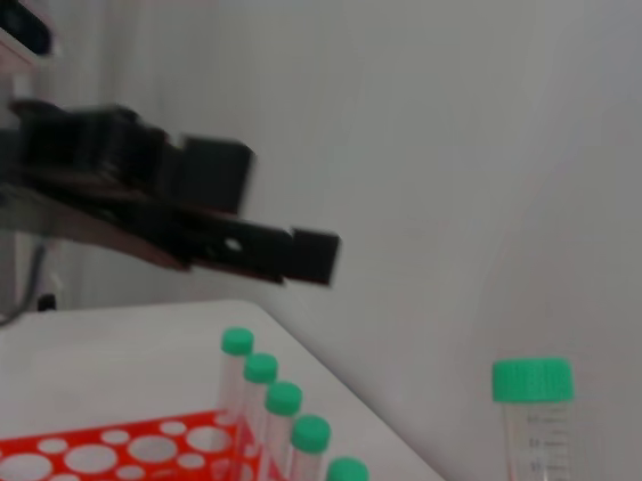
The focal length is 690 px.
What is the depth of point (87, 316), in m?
0.62
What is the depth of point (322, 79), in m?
0.61
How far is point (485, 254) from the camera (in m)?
0.48
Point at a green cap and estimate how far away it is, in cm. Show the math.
Location: (310, 435)
Opposite edges: (294, 430), (329, 438)
Size in pixels = sqrt((329 - 294)^2 + (438 - 430)^2) = 36 px
True size: about 1.8 cm
Depth = focal length * true size / size in pixels = 690 * 1.8 / 36 = 34.5 cm
